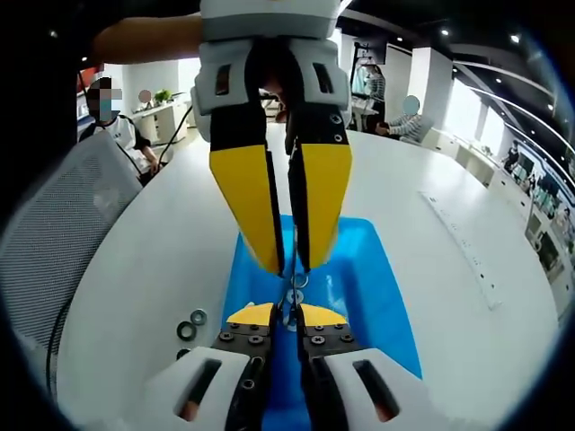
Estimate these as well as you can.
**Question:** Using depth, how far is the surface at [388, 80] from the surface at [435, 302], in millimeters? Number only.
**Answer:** 4397

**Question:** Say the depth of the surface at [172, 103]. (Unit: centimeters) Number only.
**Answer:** 236.0

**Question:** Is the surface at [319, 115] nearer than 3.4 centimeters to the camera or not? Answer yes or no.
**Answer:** no

